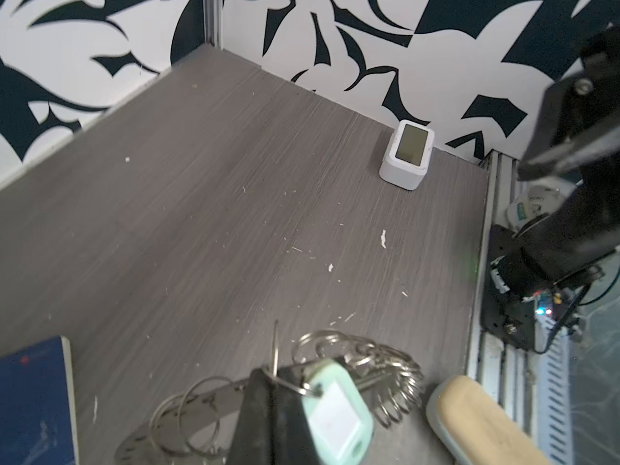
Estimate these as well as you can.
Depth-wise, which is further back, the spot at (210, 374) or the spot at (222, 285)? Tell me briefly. The spot at (222, 285) is the farther one.
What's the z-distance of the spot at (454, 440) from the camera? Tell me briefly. Looks like 379 millimeters.
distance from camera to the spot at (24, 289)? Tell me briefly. Somewhere near 364 millimeters.
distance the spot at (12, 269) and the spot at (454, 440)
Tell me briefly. Around 571 millimeters, point to point.
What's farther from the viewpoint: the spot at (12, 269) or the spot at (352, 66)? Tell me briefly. The spot at (352, 66) is further.
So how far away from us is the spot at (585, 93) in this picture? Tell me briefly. Its depth is about 158 millimeters.
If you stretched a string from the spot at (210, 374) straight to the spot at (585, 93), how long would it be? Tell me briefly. Looks like 393 millimeters.
